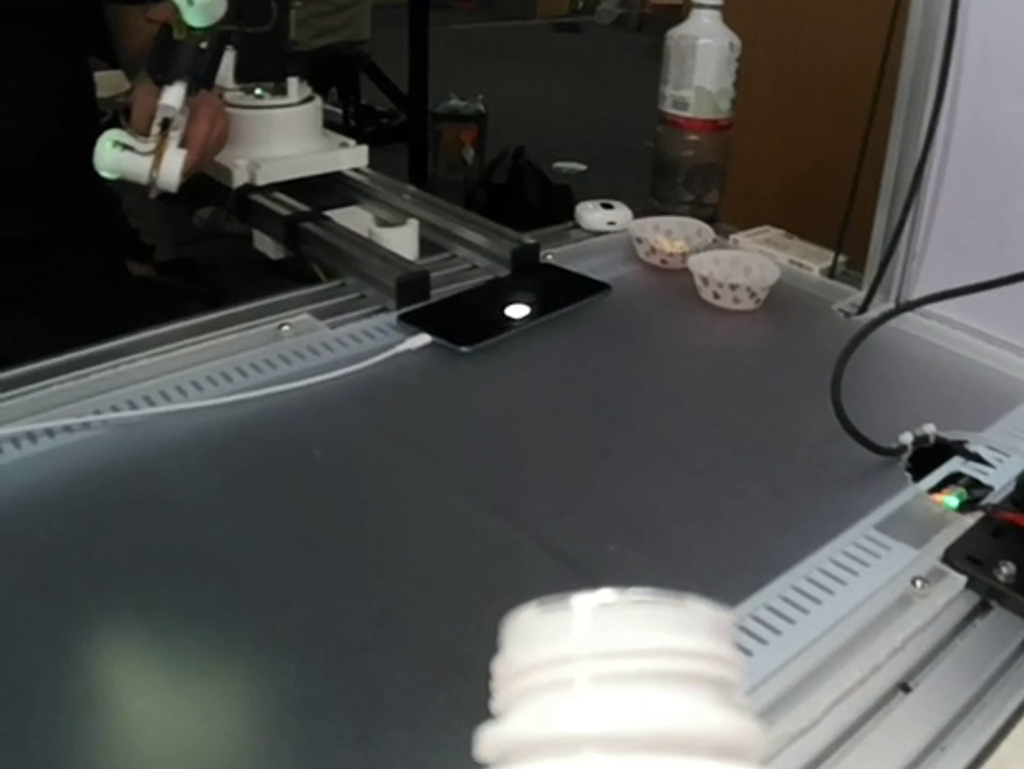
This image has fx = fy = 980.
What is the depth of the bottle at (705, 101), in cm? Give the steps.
True span ≈ 7.0 cm
Opposite edges: (661, 97), (733, 105)
Span in the image = √((733 − 661)² + (105 − 97)²) = 72 px
Distance from the camera = focal length × true span / span in the image = 980 × 7.0 / 72 = 95.3 cm
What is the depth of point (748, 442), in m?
0.595
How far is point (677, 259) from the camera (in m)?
0.829
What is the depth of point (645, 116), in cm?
428.7
